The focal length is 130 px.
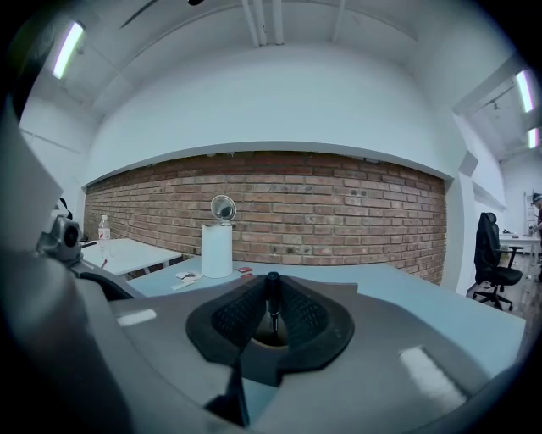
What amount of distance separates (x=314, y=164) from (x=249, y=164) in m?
0.392

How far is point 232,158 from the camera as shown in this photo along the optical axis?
2.472 feet

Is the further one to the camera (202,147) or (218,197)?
(202,147)

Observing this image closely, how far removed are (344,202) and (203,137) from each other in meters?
0.911

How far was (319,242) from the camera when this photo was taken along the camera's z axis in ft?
2.236

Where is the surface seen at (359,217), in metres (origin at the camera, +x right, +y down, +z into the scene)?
(0.515, 0.013, 0.669)

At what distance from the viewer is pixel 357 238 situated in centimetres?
66.2

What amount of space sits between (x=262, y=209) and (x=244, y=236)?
0.608 ft

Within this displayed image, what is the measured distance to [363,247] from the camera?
654 millimetres

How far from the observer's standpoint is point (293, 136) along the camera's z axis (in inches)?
23.61

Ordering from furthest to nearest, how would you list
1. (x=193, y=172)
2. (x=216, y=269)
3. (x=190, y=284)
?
(x=193, y=172) > (x=216, y=269) > (x=190, y=284)

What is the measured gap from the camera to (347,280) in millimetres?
467

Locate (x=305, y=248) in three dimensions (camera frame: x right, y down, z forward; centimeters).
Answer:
(18.5, 18.6, 68.6)

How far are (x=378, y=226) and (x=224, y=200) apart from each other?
0.893 meters

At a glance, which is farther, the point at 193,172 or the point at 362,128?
the point at 193,172

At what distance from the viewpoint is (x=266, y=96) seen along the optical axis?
623 millimetres

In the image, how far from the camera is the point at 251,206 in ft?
2.385
